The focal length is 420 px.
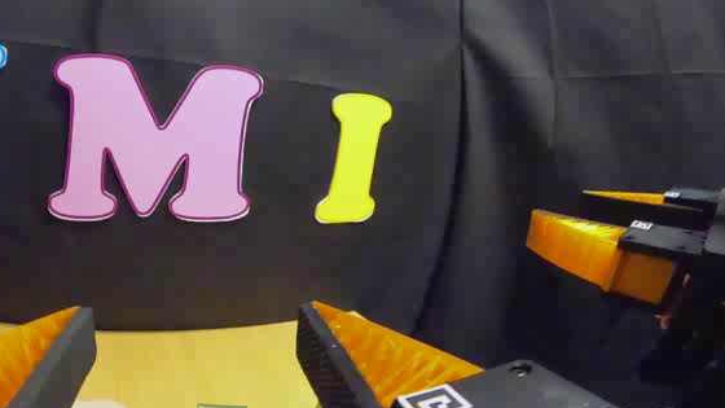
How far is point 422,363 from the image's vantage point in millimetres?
118

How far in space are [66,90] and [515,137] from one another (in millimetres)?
973

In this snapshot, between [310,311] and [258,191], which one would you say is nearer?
[310,311]

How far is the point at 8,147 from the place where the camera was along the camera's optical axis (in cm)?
46.2

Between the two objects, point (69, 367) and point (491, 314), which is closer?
point (69, 367)

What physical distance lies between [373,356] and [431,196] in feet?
3.083

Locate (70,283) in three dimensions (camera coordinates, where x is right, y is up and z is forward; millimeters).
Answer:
(-506, -196, 615)

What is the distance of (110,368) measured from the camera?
59.7cm

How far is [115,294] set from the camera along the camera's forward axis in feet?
2.212

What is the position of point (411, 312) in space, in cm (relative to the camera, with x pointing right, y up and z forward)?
(15.5, -33.9, 112.5)

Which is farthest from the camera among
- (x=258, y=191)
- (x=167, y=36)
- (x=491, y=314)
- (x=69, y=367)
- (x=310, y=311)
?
(x=491, y=314)

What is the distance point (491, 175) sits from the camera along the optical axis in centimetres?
103.4

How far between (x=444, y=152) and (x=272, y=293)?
0.553m

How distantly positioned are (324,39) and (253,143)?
0.276m

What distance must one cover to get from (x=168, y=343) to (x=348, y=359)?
2.498 feet

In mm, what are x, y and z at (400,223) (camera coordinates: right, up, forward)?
(95, -55, 1007)

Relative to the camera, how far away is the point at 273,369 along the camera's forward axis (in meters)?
0.728

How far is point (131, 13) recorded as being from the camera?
1.695 feet

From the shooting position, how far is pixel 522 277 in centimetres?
99.0

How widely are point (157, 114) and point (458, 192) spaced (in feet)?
2.562

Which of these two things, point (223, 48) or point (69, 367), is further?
point (223, 48)

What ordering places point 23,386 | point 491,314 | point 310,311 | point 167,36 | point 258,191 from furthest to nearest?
point 491,314 > point 258,191 > point 167,36 > point 310,311 > point 23,386

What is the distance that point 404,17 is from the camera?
873 millimetres
